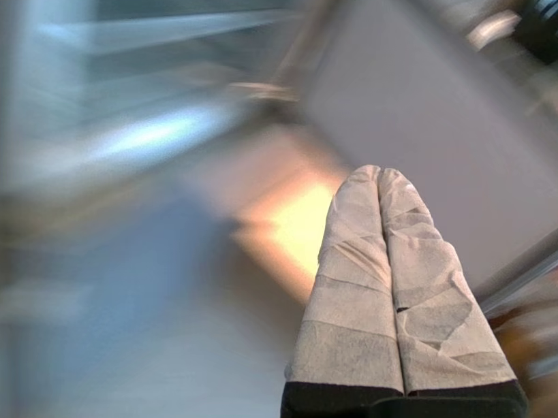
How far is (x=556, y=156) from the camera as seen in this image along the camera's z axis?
705mm

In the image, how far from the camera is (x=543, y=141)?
27.72 inches

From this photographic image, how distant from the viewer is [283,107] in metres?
0.94

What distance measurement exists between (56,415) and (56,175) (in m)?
0.70

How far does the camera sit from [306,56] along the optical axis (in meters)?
0.86

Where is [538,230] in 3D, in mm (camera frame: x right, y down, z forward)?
(476, 39, 773)

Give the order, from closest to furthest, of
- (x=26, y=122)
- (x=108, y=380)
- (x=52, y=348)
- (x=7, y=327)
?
(x=26, y=122) < (x=7, y=327) < (x=52, y=348) < (x=108, y=380)

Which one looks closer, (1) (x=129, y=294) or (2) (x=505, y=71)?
(2) (x=505, y=71)

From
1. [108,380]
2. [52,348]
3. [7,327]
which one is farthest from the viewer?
[108,380]

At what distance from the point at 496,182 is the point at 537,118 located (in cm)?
13.6

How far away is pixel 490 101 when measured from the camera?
0.71m

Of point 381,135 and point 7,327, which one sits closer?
point 7,327

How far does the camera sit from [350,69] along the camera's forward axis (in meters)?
0.82

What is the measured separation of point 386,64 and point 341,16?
0.12m

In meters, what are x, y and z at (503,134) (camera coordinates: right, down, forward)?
(0.385, -0.130, 0.732)

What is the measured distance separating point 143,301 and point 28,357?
28.2cm

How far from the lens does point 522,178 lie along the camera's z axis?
751 millimetres

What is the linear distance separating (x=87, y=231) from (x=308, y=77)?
19.09 inches

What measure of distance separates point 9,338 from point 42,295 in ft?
0.26

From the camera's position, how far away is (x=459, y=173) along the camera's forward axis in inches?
31.54

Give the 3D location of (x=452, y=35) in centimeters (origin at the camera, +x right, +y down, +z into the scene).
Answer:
(28.2, -28.4, 70.0)

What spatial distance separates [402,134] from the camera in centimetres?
82.3

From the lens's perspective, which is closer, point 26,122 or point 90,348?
point 26,122
